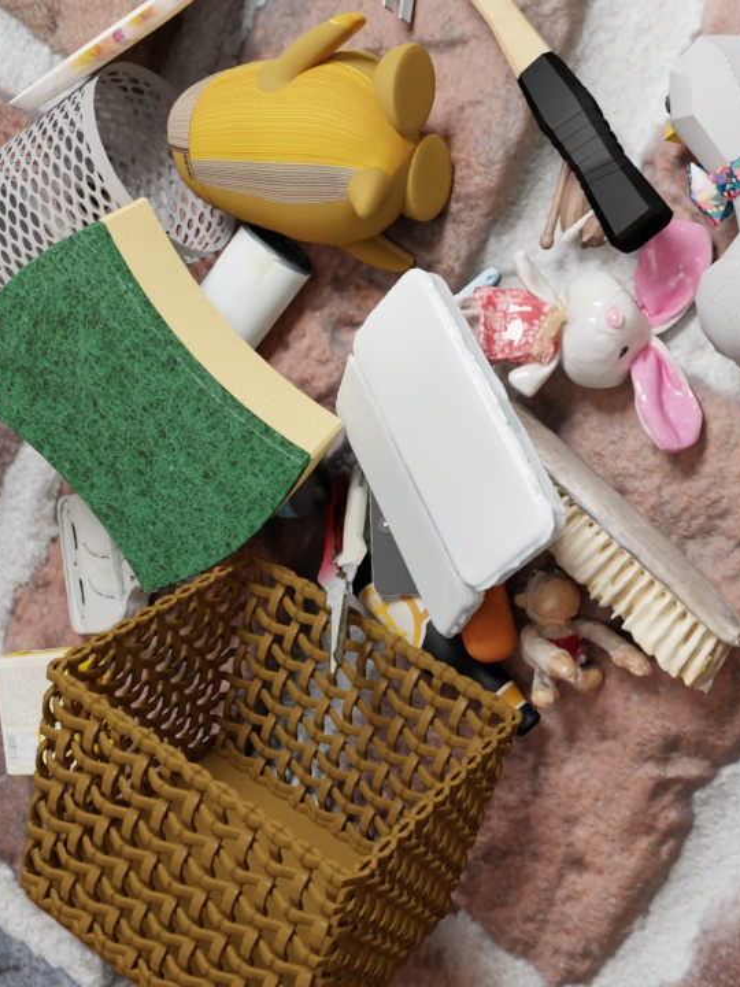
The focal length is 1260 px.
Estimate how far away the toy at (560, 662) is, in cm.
90.1
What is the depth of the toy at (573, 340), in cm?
86.9
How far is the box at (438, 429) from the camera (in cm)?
85.0
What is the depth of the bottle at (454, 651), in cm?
94.1
